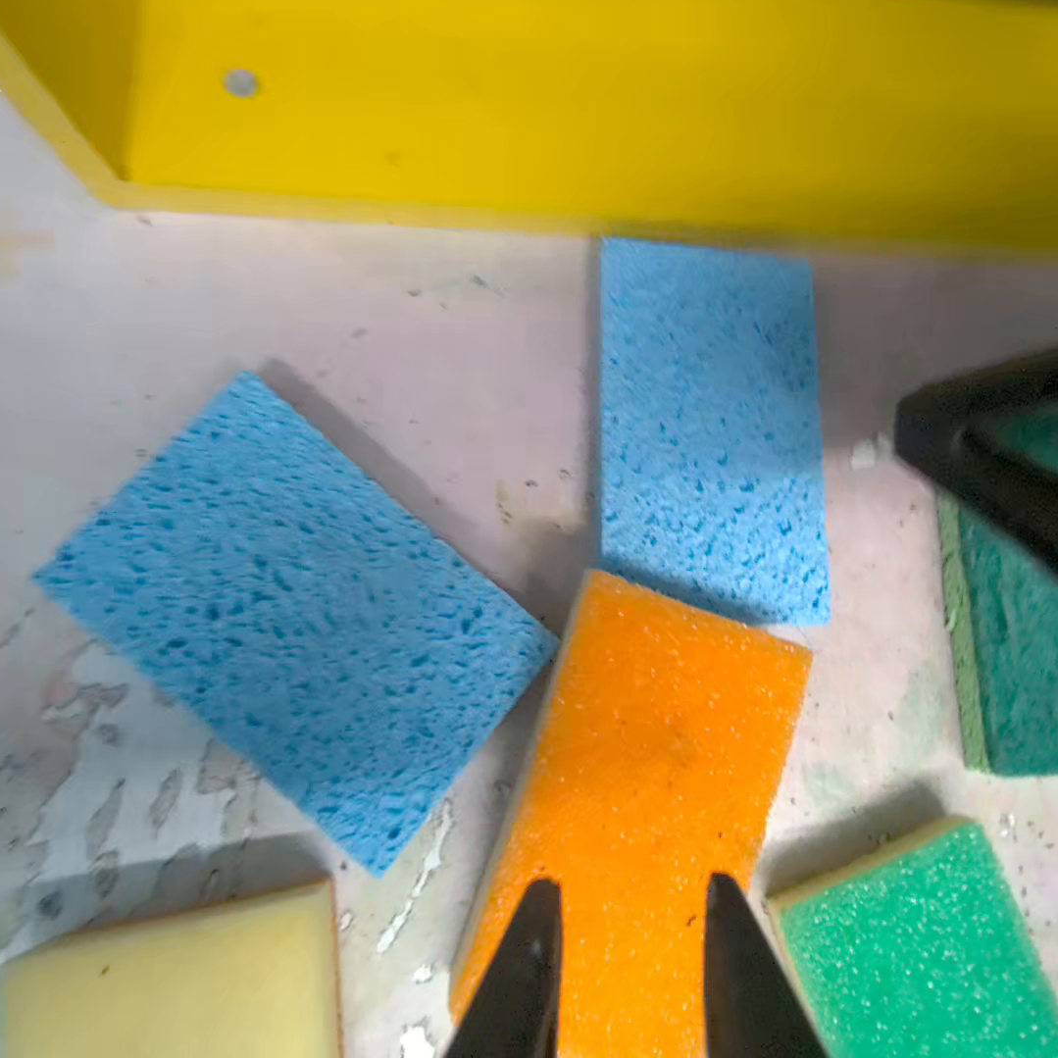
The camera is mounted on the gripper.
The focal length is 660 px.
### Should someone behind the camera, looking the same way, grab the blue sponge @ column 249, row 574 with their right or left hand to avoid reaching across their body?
left

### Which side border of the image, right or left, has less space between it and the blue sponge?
left

